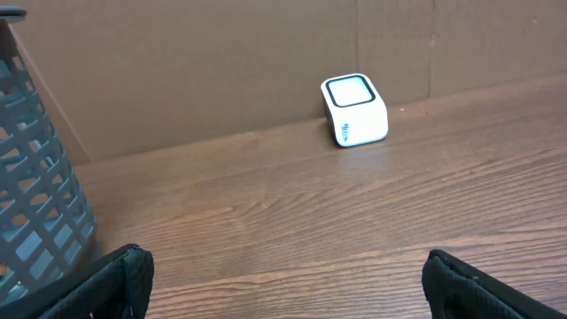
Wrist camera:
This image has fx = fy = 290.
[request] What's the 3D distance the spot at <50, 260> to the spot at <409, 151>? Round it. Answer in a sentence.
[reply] In the real scene, the spot at <50, 260> and the spot at <409, 151> are separated by 46 centimetres, point to point.
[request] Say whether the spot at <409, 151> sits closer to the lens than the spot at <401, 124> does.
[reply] yes
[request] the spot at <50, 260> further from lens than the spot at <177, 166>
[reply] no
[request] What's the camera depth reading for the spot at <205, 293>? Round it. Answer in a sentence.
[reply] From the viewpoint of this photo, the spot at <205, 293> is 29 centimetres away.
